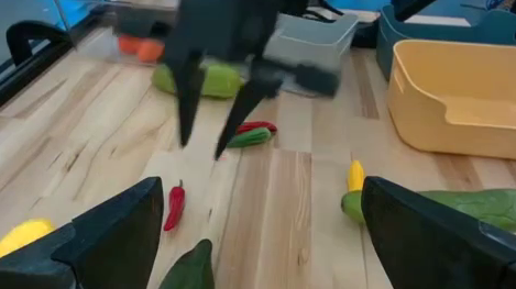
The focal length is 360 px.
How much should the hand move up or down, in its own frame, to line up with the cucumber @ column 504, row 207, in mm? The up/down move of the end effector in its own frame that lines it up with the cucumber @ column 504, row 207 is 102 millimeters down.
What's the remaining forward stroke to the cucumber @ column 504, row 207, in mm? It's 159 millimeters.
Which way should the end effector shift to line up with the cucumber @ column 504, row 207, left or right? Right, that's it.
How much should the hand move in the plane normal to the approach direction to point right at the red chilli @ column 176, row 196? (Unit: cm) Go 6.2 centimeters to the left and 11.7 centimeters down.
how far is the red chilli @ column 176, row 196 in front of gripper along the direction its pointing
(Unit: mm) 202 millimeters in the pointing direction.
